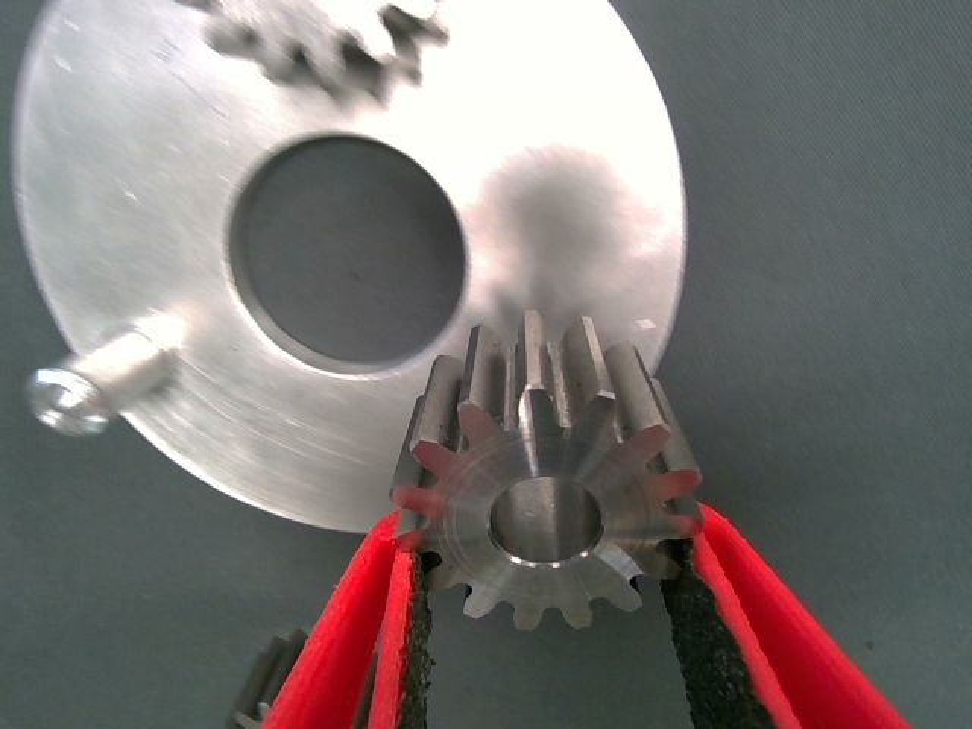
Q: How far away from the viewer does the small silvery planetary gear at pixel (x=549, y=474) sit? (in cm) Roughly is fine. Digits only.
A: 8
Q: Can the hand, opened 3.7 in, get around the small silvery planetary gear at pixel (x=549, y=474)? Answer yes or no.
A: Yes.
